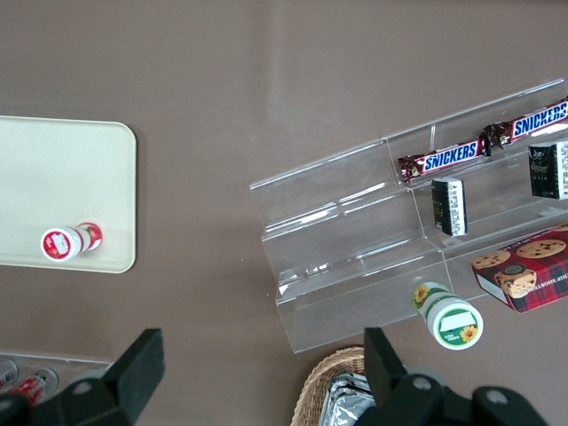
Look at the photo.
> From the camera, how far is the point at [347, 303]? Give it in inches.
roughly 21.4 inches
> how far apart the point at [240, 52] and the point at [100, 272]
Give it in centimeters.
roughly 44.6 centimeters
